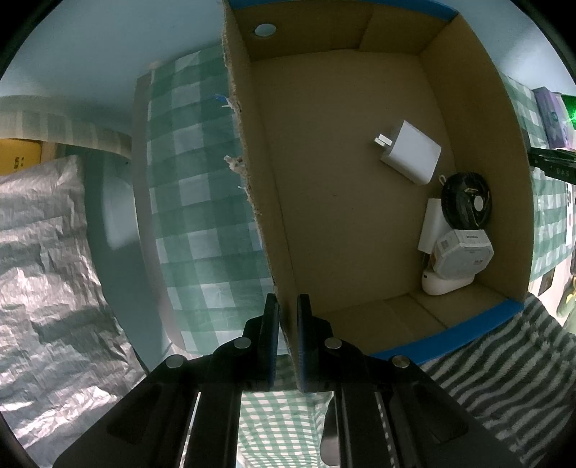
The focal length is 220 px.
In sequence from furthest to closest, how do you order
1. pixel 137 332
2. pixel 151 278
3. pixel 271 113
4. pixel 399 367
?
pixel 137 332 > pixel 151 278 > pixel 271 113 > pixel 399 367

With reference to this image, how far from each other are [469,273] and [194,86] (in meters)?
0.370

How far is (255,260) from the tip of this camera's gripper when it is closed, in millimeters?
100

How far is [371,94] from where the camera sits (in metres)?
0.189

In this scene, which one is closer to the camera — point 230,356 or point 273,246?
point 230,356

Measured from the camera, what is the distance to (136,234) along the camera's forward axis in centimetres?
48.6

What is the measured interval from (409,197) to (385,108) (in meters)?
0.102

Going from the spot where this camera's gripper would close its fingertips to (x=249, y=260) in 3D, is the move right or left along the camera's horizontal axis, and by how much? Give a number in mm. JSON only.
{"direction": "left", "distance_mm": 39}

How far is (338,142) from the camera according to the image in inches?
7.87

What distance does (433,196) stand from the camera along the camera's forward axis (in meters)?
0.202

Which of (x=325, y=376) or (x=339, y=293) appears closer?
(x=325, y=376)

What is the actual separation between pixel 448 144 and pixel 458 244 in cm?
13.2

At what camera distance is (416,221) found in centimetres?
20.7

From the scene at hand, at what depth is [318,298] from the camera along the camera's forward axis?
0.732 feet

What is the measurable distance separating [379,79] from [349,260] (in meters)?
0.212

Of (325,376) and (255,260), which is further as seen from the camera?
(255,260)

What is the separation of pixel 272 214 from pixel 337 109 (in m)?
0.141

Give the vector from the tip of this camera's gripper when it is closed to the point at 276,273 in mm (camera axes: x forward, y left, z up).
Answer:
(-11, 6, 18)

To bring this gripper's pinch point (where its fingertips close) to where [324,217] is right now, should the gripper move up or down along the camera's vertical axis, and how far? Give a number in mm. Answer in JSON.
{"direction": "up", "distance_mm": 60}

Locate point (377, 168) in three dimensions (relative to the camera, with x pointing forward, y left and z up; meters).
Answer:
(0.202, -0.091, 0.075)

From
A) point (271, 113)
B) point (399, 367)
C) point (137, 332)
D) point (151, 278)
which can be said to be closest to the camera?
point (399, 367)

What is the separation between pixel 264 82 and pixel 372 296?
260mm

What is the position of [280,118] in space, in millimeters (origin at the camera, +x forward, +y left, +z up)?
(198, 7, 125)

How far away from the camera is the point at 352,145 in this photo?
200 millimetres

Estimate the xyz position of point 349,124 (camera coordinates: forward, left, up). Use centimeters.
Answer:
(19.6, -6.4, 12.1)

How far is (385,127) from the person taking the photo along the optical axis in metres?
0.194

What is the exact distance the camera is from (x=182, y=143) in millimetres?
205
